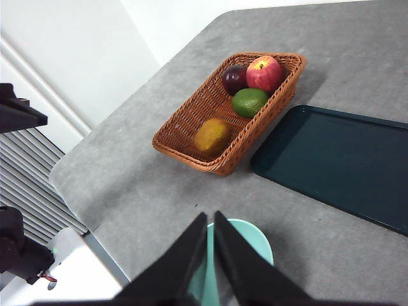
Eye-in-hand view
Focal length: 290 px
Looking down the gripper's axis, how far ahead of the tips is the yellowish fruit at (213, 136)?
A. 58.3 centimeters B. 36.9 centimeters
B
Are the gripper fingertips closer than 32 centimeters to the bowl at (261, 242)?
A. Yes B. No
A
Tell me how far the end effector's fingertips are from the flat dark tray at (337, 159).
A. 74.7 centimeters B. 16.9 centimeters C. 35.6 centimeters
C
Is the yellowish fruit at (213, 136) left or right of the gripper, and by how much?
0.7 centimeters to the right
